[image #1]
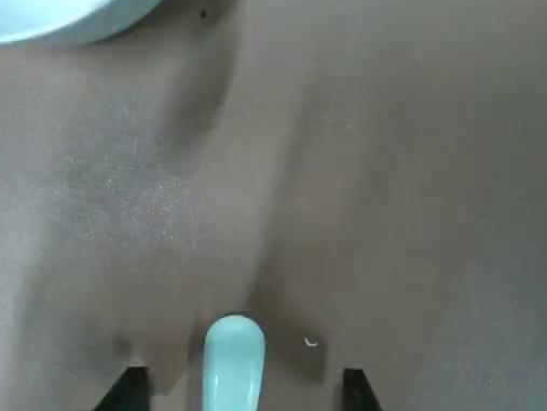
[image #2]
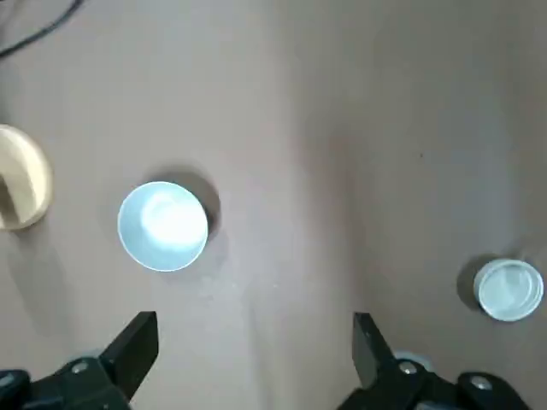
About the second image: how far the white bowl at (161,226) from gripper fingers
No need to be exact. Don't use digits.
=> Thirty-five centimetres
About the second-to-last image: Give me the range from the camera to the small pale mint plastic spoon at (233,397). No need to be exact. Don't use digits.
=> Fifteen centimetres
